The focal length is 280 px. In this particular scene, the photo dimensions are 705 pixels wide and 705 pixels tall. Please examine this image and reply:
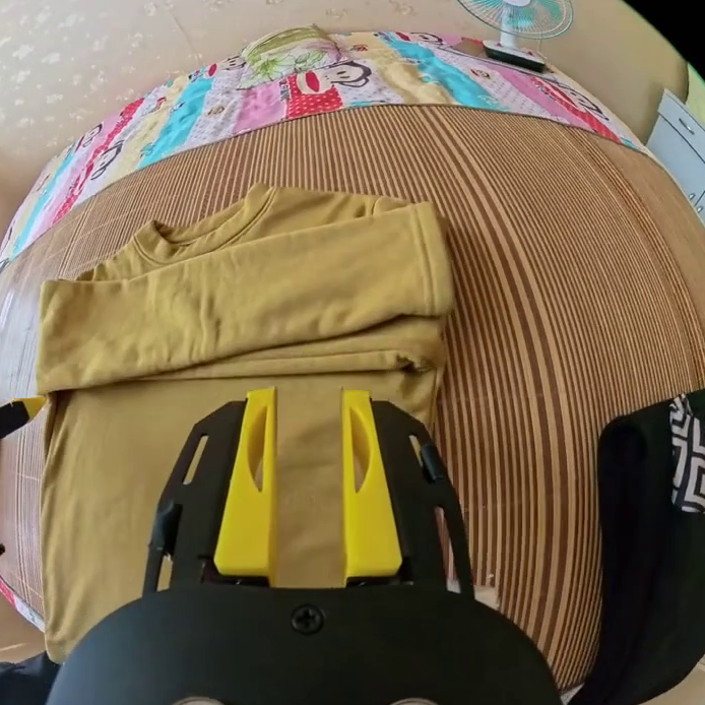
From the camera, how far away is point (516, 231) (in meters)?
0.281

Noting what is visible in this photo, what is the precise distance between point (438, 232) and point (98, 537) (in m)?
0.445

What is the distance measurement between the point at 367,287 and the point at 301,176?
0.716 feet

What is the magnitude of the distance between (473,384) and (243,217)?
0.957 feet

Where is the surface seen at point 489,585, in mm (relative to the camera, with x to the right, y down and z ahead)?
(118, 176, 165)

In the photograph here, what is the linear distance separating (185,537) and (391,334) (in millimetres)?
200

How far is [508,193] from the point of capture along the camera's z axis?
303mm

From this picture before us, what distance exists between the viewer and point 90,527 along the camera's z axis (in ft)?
0.579

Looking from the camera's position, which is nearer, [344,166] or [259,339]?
[259,339]

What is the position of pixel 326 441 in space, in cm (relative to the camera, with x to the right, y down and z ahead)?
(-1.9, 6.8, 21.2)

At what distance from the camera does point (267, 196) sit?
0.294m

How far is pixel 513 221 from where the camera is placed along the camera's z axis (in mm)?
286

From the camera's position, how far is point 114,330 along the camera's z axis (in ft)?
0.859

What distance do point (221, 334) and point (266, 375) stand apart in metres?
0.058

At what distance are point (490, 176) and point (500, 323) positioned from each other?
21.6 centimetres

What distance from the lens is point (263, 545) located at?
0.055 metres

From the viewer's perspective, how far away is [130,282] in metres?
0.285

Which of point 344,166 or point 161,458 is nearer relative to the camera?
point 161,458

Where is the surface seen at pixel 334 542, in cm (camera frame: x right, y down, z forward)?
(-1.0, 14.1, 18.2)

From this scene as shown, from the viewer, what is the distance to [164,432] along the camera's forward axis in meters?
0.220
